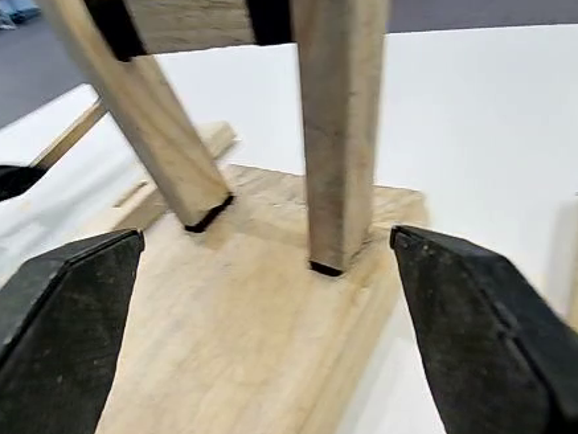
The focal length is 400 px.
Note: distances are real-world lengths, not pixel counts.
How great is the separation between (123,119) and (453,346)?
18.3 cm

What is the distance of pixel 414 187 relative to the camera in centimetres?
25.2

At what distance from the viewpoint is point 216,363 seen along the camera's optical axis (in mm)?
160

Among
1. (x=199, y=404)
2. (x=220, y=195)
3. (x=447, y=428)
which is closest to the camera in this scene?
(x=447, y=428)

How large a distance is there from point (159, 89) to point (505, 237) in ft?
0.628

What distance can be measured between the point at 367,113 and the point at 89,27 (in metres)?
0.138

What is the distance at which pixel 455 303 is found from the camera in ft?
0.241

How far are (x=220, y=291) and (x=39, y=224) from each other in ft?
0.790

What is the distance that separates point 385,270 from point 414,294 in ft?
0.280

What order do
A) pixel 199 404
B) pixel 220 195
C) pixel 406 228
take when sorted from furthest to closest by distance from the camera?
pixel 220 195, pixel 199 404, pixel 406 228

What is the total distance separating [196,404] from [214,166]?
13.3cm

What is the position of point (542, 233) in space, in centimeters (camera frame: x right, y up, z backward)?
(12.3, -0.8, -20.3)

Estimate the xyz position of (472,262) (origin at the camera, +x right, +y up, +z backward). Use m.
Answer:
(0.032, -0.008, -0.073)

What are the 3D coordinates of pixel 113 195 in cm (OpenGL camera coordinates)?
(-15.5, 1.9, -34.5)

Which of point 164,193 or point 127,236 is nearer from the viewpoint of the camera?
point 127,236

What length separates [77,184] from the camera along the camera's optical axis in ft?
1.244

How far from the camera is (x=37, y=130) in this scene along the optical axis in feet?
1.759

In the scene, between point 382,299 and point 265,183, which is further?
point 265,183

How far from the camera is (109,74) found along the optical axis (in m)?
0.189

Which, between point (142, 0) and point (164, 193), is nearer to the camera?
point (142, 0)

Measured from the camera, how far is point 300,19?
116 mm

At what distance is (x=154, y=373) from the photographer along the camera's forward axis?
16.3 centimetres

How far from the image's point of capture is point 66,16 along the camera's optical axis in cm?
17.6
